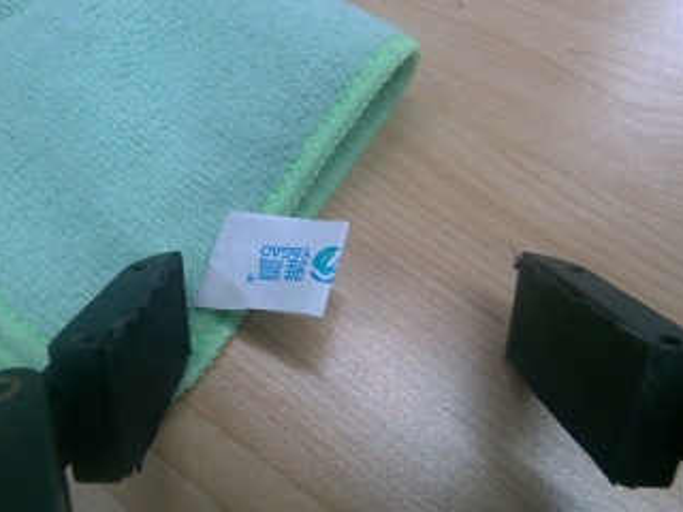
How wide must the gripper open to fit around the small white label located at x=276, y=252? Approx. 0.025 metres.
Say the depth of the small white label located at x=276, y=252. Approx. 0.094 metres.
